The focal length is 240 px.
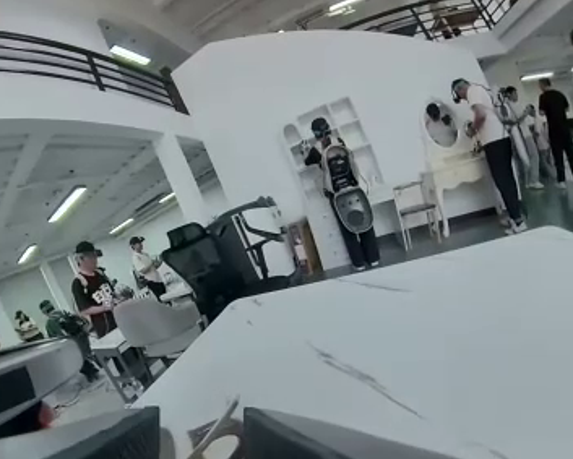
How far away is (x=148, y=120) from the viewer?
241.8 centimetres

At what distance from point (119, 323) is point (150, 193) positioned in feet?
14.511

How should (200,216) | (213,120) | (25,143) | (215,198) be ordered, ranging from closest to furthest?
(25,143) < (200,216) < (213,120) < (215,198)

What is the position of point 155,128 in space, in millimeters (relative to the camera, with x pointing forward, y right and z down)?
(2487, -1383, -1211)

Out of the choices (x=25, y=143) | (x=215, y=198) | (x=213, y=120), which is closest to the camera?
(x=25, y=143)

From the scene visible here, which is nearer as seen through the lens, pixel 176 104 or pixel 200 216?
pixel 200 216

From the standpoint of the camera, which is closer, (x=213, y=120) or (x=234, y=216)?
(x=234, y=216)

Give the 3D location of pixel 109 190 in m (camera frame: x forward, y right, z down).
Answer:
(3.472, -2.887, -0.815)

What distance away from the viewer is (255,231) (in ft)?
7.554

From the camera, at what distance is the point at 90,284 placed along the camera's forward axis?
1.598 meters

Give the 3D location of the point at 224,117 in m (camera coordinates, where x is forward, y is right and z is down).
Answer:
(3.269, -0.756, -1.555)

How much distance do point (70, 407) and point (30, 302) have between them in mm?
3383

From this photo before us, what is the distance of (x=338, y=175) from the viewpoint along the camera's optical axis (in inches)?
98.51

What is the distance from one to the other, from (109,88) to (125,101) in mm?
406

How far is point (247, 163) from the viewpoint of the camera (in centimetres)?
329.1

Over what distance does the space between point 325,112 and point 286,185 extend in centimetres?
98.7

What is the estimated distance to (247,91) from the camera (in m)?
3.154

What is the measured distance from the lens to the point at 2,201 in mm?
1682

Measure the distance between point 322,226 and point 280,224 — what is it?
1.898 feet

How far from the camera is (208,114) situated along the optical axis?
10.871 ft

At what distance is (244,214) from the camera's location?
2297mm

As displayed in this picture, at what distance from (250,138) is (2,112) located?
268.4 centimetres

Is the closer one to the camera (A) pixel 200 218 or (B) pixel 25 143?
(B) pixel 25 143
